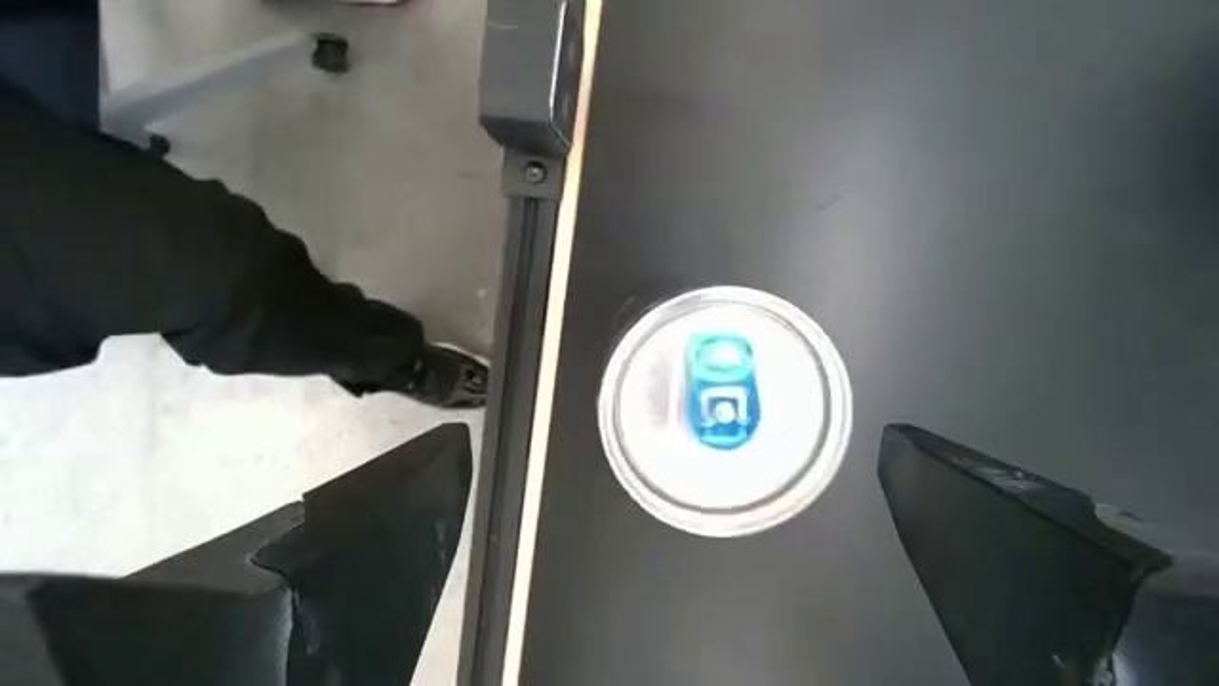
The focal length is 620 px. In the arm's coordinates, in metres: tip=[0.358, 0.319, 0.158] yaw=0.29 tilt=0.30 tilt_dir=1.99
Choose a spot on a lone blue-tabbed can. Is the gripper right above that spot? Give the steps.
Lone blue-tabbed can: pixel (724, 404)
Going straight down, the gripper lands at: (667, 427)
Gap right in the picture ≈ 0.012 m
Gap up in the picture ≈ 0.005 m
Picture right, in the arm's axes = (cos(yaw), sin(yaw)) = (cos(0.29), sin(0.29)) = (0.958, 0.286)
Picture up, in the arm's axes = (-sin(yaw), cos(yaw)) = (-0.286, 0.958)
Move = gap right × picture right + gap up × picture up = 0.012 × (0.958, 0.286) + 0.005 × (-0.286, 0.958) = (0.010, 0.008) m
New position = tip + move = (0.358, 0.319) + (0.010, 0.008) = (0.368, 0.327) m
Length of the move = √(0.010² + 0.008²) = 0.013 m
Lined up (within 0.02 m)? 0.013 < 0.02, so yes
